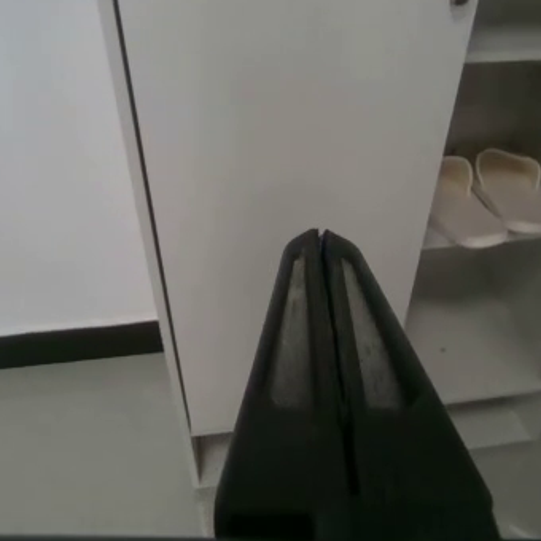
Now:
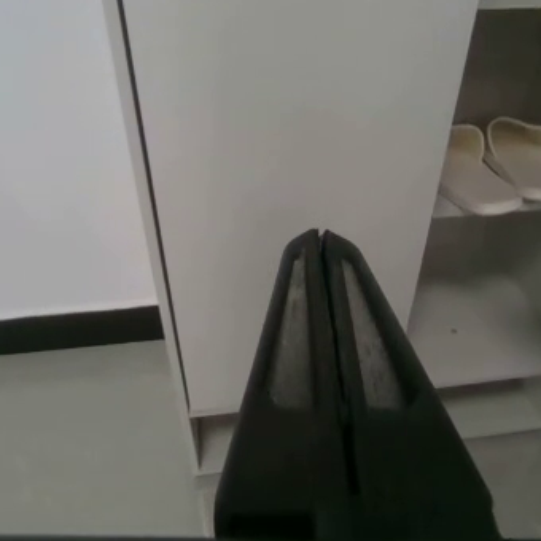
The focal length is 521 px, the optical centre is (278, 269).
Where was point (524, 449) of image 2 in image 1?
[509, 463]
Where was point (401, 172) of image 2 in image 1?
[392, 213]
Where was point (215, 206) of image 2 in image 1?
[217, 244]
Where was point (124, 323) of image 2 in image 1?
[125, 337]
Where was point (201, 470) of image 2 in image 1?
[201, 483]
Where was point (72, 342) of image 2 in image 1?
[74, 356]
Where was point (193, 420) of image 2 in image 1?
[193, 438]
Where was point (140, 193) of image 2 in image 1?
[146, 234]
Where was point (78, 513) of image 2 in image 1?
[82, 524]
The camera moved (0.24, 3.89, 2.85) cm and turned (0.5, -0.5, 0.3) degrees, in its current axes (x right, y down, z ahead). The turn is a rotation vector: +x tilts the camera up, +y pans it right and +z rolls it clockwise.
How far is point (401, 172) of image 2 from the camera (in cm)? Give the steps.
Same point in image 1: (392, 213)
Lens distortion: small
With the camera's turn undone = (392, 213) rotated by (-0.5, 0.5, -0.3) degrees = (396, 217)
Shift in y = 217 - 172 = 45 px
Pixels from centre = 217 - 269 = -52 px
Depth = (focal length * move down - pixels from centre * move ahead) / shift = (521 * 3.89 - (-52) * 2.85) / 45 = (2026.69 - (-148.2)) / 45 = 2174.89 / 45 = 48.3 cm
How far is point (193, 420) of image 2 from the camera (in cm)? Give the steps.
Same point in image 1: (193, 438)
Lens distortion: small
With the camera's turn undone = (193, 438) rotated by (-0.5, 0.5, -0.3) degrees = (198, 443)
Shift in y = 443 - 420 = 23 px
Pixels from centre = 443 - 269 = 174 px
Depth = (focal length * move down - pixels from centre * move ahead) / shift = (521 * 3.89 - 174 * 2.85) / 23 = (2026.69 - 495.9) / 23 = 1530.79 / 23 = 66.6 cm
